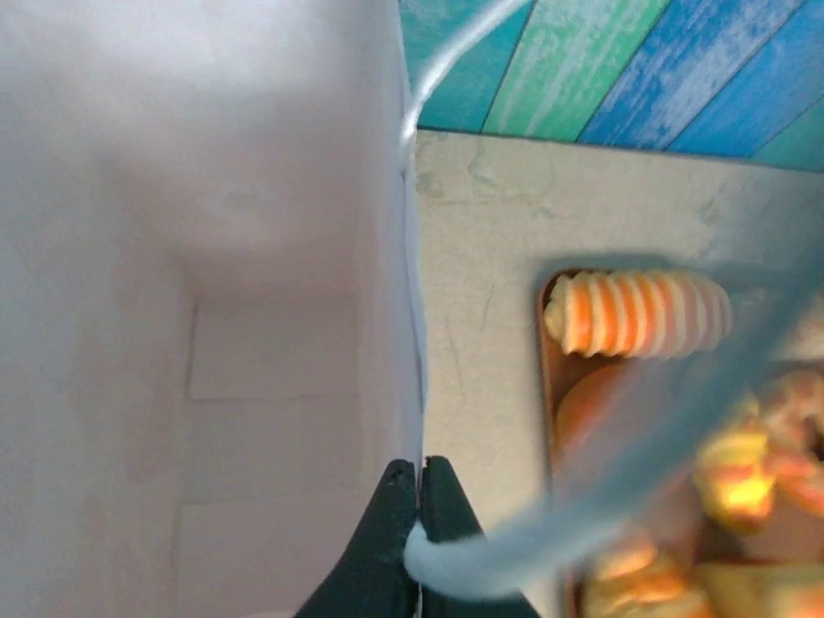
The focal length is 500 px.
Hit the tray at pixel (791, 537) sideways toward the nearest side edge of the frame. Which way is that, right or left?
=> right
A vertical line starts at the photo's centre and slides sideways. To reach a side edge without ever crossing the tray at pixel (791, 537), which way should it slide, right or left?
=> left
